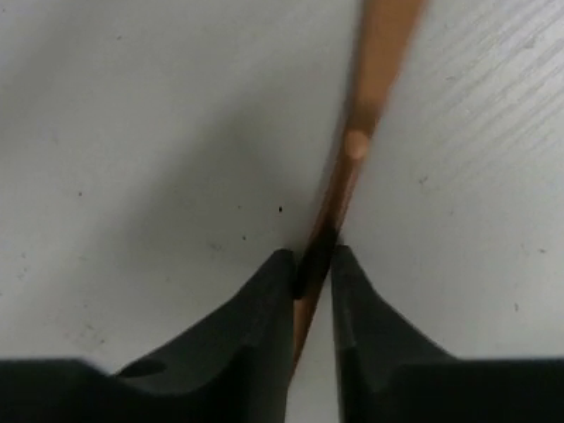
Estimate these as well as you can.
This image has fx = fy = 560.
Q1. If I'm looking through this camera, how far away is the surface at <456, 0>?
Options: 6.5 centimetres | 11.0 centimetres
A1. 11.0 centimetres

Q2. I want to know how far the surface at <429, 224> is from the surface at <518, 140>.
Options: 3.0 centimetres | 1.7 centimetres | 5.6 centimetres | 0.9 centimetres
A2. 3.0 centimetres

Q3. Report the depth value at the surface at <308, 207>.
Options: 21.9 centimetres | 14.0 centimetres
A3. 14.0 centimetres

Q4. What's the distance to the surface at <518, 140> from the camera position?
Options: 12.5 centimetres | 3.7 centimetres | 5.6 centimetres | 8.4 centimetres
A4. 12.5 centimetres

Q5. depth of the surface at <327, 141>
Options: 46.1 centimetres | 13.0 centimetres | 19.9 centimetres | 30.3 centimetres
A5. 13.0 centimetres

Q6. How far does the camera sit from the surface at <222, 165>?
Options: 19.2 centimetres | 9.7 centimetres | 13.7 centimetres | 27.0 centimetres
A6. 13.7 centimetres

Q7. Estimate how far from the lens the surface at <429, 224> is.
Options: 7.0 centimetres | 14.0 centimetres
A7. 14.0 centimetres

